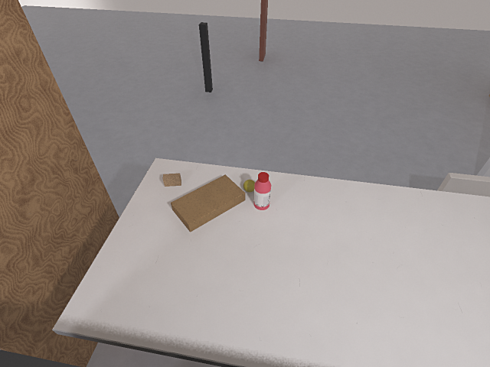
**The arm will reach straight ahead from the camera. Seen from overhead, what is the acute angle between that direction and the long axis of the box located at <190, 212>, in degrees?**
52 degrees

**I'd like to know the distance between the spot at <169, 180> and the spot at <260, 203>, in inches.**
11.7 inches

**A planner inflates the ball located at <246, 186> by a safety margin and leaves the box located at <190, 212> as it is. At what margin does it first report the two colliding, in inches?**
0.7 inches

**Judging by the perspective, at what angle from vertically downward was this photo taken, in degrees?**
45 degrees

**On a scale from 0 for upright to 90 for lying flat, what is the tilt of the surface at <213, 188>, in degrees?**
90 degrees

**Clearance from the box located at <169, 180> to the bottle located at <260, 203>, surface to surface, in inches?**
9.5 inches

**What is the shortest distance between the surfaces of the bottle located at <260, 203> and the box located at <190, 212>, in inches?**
1.1 inches

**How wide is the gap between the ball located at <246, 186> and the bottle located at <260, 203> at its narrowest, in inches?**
1.0 inches

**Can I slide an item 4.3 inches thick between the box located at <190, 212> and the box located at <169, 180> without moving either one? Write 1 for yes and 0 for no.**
0

